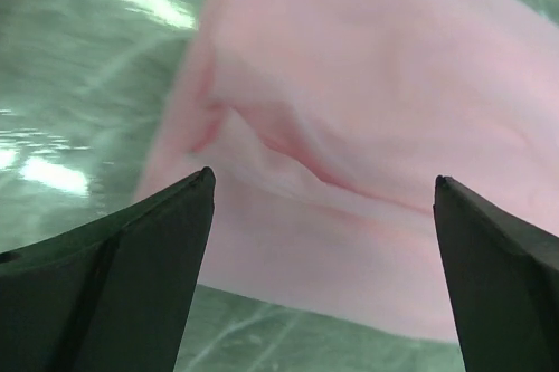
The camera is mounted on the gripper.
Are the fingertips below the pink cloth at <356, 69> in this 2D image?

Yes.

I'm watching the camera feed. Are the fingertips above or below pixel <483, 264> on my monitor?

In the picture, the fingertips are above pixel <483, 264>.

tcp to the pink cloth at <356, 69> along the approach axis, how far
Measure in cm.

About 9.8 centimeters, forward only.

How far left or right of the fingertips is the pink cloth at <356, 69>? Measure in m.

0.013 meters right, approximately.

